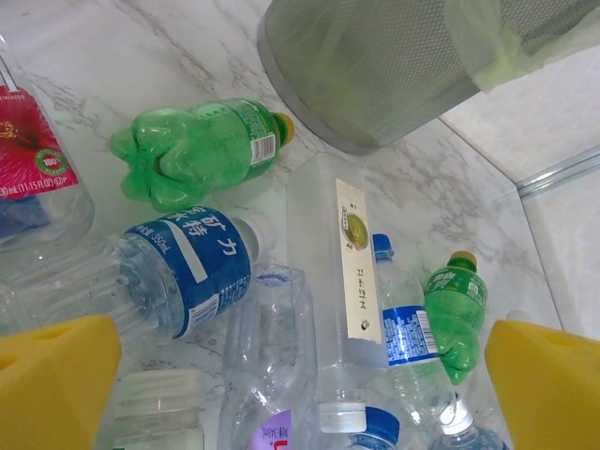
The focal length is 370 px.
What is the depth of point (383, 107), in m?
0.347
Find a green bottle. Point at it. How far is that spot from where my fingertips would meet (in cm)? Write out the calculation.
Where the fingertips would meet: pixel (302, 337), depth ≈ 9.5 cm
Green bottle: pixel (192, 152), depth ≈ 21.0 cm
Ahead = object depth − fingertip depth = 21.0 − 9.5 = 11.5 cm
Right of the fingertips ≈ -6.2 cm
Down from the fingertips ≈ -7.0 cm
Distance = √(ahead² + right² + down²) = √(11.5² + (-6.2)² + (-7.0)²) = 14.8 cm
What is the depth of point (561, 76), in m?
0.593
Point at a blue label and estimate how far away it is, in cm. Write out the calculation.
Location: (201, 246)
Edges: (174, 214), (220, 312)
Apparent size = √((220 − 174)² + (312 − 214)²) = 108 px
True size ≈ 5.8 cm
Distance = focal length × true size / apparent size = 370 × 5.8 / 108 = 19.9 cm
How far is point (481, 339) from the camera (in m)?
0.454
